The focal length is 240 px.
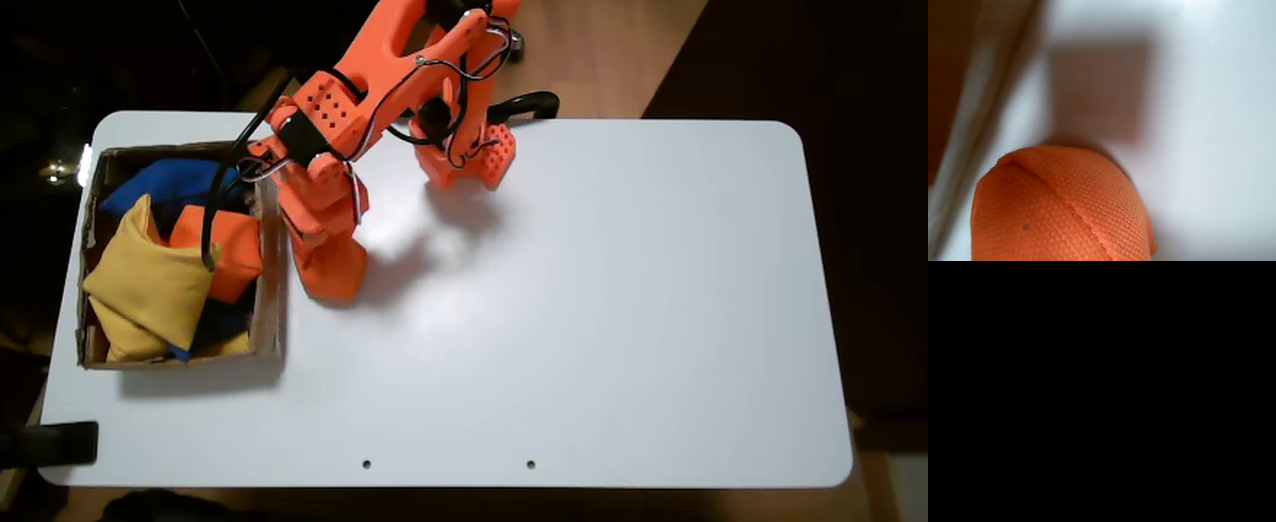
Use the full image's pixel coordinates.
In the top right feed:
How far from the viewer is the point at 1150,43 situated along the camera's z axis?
9.2 cm

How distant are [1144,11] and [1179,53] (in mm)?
20

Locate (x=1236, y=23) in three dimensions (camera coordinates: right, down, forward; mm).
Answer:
(48, -38, 88)

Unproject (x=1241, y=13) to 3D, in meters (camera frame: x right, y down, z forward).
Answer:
(0.049, -0.041, 0.086)

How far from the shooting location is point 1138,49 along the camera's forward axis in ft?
0.303

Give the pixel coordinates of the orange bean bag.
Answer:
(1061,233)

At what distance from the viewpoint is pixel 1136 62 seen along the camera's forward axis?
9.4 cm

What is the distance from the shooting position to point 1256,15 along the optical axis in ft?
0.283

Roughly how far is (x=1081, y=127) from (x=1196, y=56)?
54 mm

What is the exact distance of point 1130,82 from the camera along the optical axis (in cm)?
9.7

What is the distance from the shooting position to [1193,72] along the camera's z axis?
0.095 meters

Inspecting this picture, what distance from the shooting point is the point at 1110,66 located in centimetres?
9.5

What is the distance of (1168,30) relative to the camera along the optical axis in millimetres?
90
